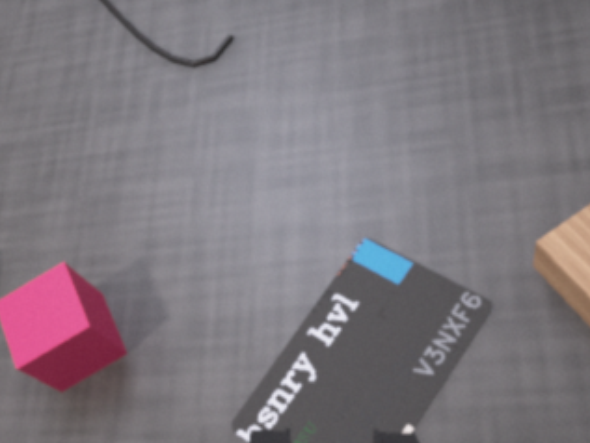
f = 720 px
The point at <445, 248> and the card at <363, 367>: distance?
Answer:
A straight line from the point at <445, 248> to the card at <363, 367> would be 5 cm long.
How far is the point at <257, 49> away from the point at <291, 416>?
Answer:
Measured point to point, the point at <257, 49> and the point at <291, 416> are 17 cm apart.
Which is nearer to us in this shot, the point at <445, 248> or the point at <257, 49>?
Answer:
Comparing the point at <445, 248> with the point at <257, 49>, the nearer to the camera is the point at <445, 248>.
Find how much deeper the point at <144, 295> is than the card at <363, 367> in this image.
Answer:
The distance from the camera to the point at <144, 295> exceeds that to the card at <363, 367> by 4 cm.
